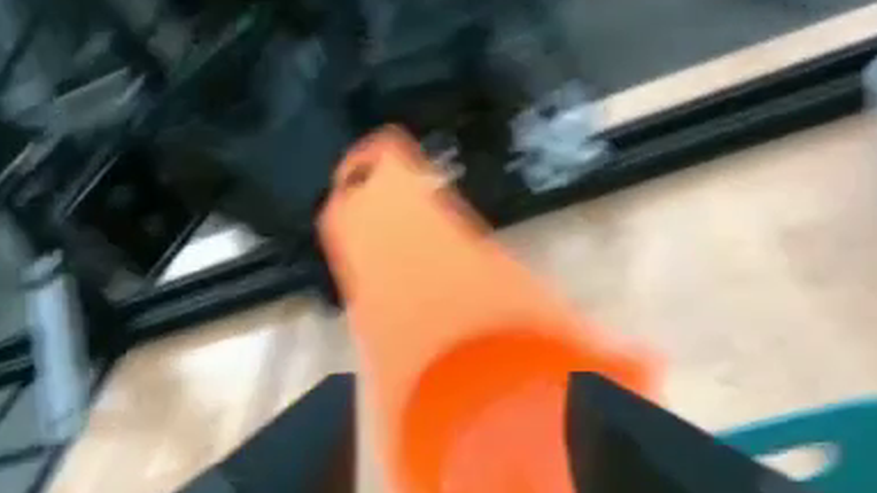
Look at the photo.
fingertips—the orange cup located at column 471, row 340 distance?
5.5 cm
